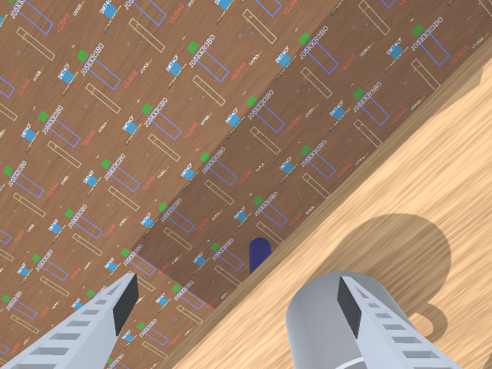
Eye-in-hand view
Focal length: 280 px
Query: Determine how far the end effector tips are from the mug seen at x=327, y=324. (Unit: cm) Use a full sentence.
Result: The separation between the fingertips and the mug seen at x=327, y=324 measures 8.1 centimeters.
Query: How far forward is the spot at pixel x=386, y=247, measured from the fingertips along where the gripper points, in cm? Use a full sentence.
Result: The spot at pixel x=386, y=247 lies ahead of the gripper tips, along the gripper axis, by 7.5 centimeters.
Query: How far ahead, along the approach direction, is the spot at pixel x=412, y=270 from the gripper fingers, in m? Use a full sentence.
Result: Along the tool axis, the spot at pixel x=412, y=270 sits beyond the tool tip by 0.074 meters.
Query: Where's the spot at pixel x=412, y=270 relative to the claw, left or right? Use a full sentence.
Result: Horizontally, the spot at pixel x=412, y=270 is offset from the gripper to the right.
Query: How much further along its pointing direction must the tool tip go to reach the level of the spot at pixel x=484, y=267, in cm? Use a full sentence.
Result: Only counting the approach direction, the spot at pixel x=484, y=267 is forward of the fingertip plane by 7.4 centimeters.
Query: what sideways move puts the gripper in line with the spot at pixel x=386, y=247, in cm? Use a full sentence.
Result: I need to move sideways to line up with the spot at pixel x=386, y=247, and the move is 11.4 centimeters to the right.
